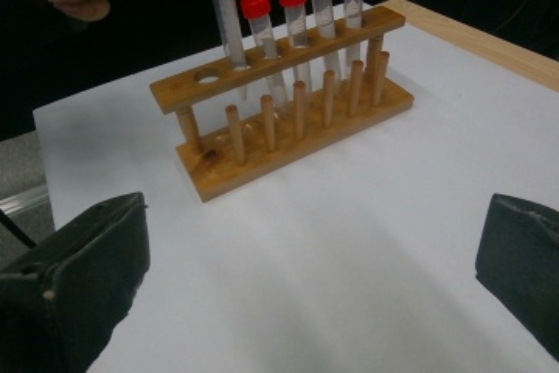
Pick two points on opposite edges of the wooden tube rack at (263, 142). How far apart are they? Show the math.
Real size: about 19.4 cm
Opposite edges: (187, 138), (387, 53)
Size in the image = sqrt((387 - 187)^2 + (138 - 53)^2) = 217 px
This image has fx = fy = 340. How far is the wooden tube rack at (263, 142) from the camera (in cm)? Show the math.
Distance from the camera = focal length * real size / size in the image = 340 * 19.4 / 217 = 30.4 cm
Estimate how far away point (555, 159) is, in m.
0.30
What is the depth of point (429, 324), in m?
0.22
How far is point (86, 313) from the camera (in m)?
0.06
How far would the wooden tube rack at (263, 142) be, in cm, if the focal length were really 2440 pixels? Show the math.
Distance from the camera = focal length * real size / size in the image = 2440 * 19.4 / 217 = 218.1 cm
